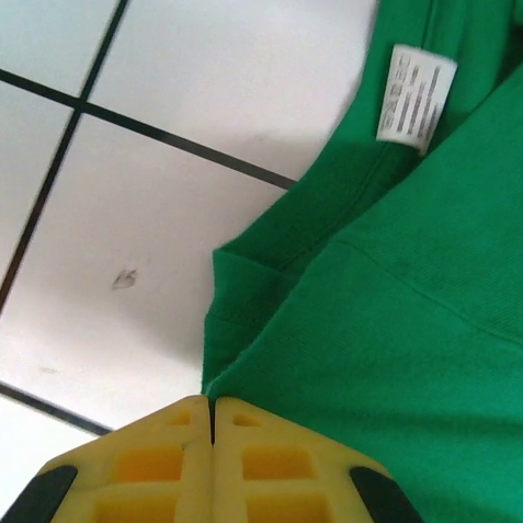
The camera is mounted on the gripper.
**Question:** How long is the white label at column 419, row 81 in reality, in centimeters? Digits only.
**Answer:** 3.2

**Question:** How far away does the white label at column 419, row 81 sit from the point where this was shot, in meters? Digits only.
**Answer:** 0.141

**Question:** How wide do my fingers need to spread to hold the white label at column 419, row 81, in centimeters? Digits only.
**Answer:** 1.9

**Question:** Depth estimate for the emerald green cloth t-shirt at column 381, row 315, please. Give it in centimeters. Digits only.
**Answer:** 13.5

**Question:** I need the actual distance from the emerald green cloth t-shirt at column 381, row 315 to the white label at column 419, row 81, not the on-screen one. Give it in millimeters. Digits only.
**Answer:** 78

